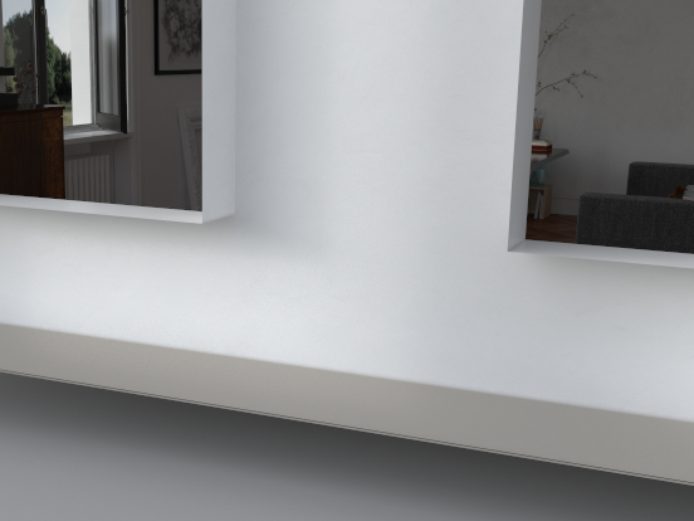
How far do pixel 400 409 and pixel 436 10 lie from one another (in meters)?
1.64

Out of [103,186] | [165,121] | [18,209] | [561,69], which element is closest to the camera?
[18,209]

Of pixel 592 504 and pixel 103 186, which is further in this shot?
pixel 103 186

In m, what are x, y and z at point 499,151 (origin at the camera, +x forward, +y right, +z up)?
(4.41, 0.59, 0.42)

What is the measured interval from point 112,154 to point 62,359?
3919 millimetres

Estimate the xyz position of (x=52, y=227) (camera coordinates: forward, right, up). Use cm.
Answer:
(525, -140, 16)

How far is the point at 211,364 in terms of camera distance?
5049mm

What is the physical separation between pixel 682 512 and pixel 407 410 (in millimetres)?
1369

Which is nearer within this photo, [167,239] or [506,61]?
[506,61]

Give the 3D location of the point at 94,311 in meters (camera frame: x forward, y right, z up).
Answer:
(5.24, -1.20, -0.24)

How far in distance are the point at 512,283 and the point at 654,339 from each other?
0.58 meters

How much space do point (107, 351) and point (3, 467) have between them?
76 centimetres

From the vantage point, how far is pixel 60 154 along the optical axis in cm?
699

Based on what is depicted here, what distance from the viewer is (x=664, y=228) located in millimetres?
7504

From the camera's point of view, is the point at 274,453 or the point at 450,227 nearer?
the point at 450,227

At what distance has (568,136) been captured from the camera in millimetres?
11148

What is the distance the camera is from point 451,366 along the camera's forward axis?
15.2 feet

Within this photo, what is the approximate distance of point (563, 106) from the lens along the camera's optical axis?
36.5ft

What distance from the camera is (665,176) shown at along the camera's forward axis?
9811 mm

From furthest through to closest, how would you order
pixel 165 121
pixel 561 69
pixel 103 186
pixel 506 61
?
pixel 561 69
pixel 165 121
pixel 103 186
pixel 506 61

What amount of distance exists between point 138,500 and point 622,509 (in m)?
2.18

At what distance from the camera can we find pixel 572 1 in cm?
1093

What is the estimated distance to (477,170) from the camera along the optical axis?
14.6 ft
